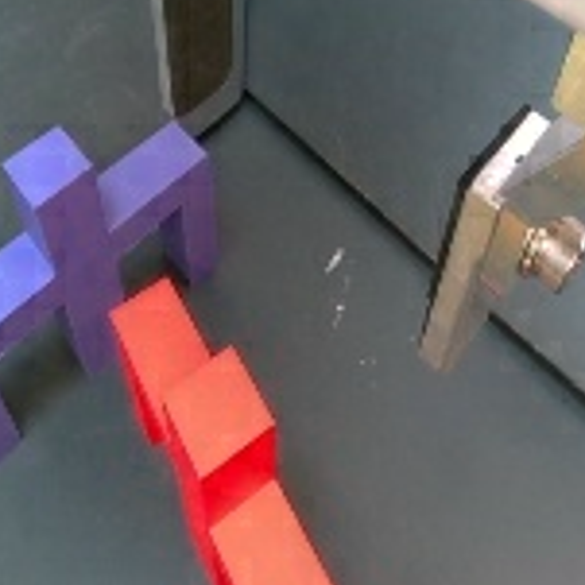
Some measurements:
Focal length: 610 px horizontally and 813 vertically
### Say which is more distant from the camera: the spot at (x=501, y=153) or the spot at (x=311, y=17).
the spot at (x=311, y=17)

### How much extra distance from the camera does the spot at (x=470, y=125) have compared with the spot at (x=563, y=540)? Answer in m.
0.065 m

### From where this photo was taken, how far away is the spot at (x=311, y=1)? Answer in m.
0.420 m

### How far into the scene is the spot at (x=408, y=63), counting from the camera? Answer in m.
0.384 m

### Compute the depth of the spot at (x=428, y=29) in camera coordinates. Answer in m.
0.379 m

